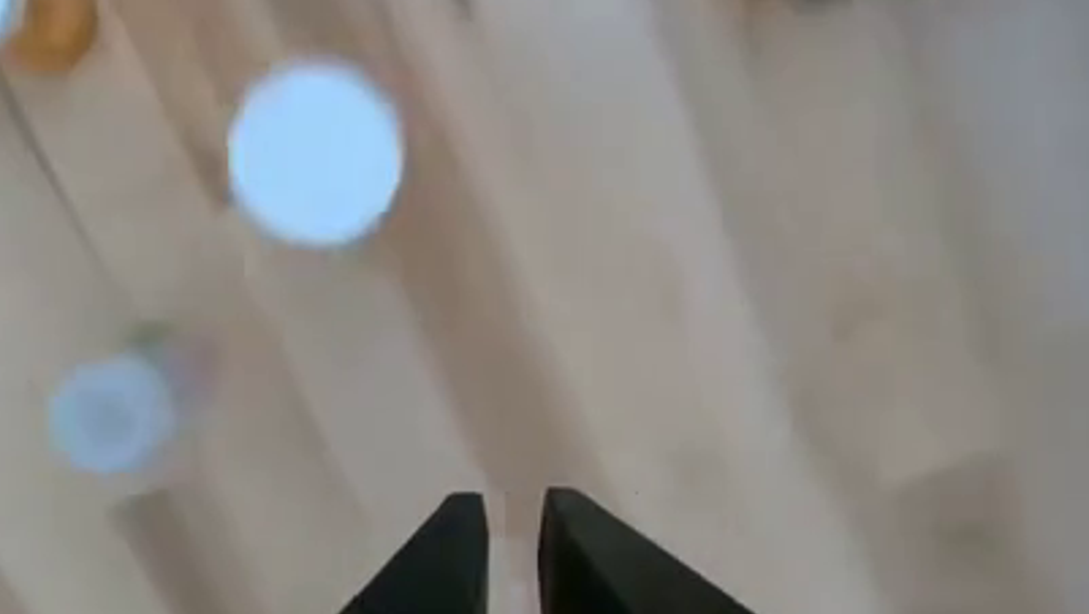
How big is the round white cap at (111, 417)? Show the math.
True size: about 3.6 cm
Opposite edges: (52, 433), (176, 400)
Size in pixels = sqrt((176 - 52)^2 + (433 - 400)^2) = 128 px
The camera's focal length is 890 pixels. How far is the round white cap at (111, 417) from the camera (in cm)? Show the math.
Depth = focal length * true size / size in pixels = 890 * 3.6 / 128 = 25.0 cm
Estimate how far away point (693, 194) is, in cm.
29.0
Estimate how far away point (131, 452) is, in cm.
25.4
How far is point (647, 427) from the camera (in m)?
0.31
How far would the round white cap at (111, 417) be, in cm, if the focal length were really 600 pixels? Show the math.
Depth = focal length * true size / size in pixels = 600 * 3.6 / 128 = 16.9 cm
